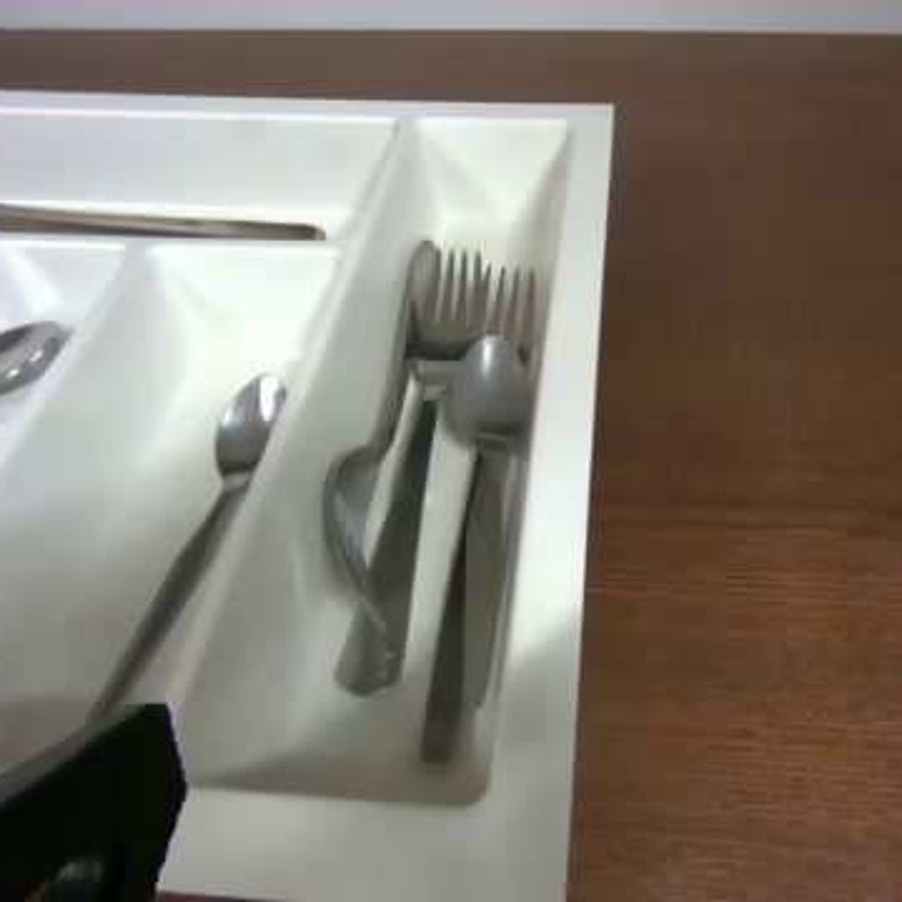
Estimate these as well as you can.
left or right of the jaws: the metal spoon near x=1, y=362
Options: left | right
left
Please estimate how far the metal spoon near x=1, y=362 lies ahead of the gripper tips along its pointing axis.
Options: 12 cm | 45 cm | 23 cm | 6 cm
23 cm
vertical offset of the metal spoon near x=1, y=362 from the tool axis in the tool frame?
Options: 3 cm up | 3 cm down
3 cm down
